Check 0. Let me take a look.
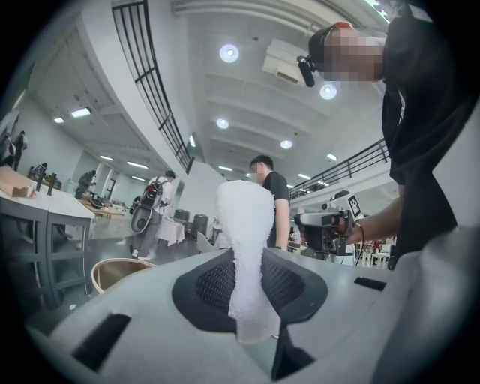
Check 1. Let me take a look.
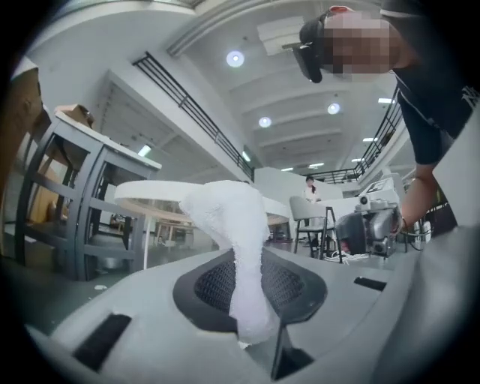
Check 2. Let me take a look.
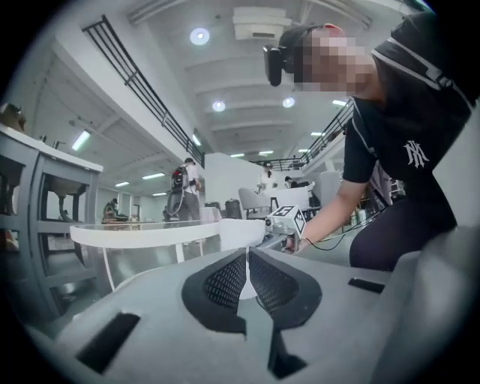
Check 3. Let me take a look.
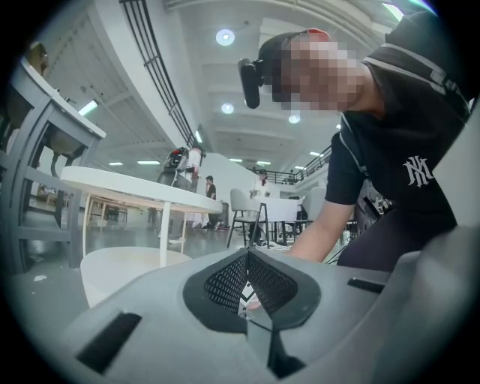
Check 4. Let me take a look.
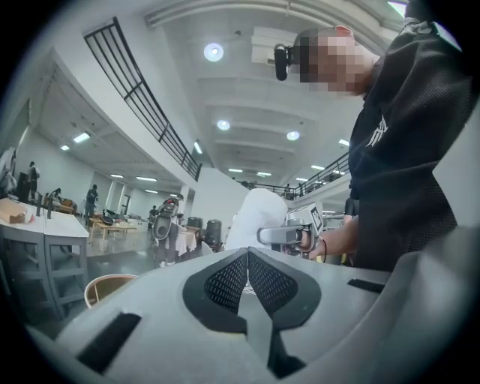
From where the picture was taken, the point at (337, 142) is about 5.08 metres away.
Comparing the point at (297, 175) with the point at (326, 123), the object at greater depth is the point at (297, 175).
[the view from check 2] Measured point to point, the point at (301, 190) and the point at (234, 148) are 8.35 metres apart.
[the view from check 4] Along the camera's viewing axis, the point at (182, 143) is 4.07 metres out.
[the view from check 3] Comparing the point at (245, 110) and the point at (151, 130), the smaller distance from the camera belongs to the point at (151, 130).
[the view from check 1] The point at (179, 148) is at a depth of 3.25 metres.
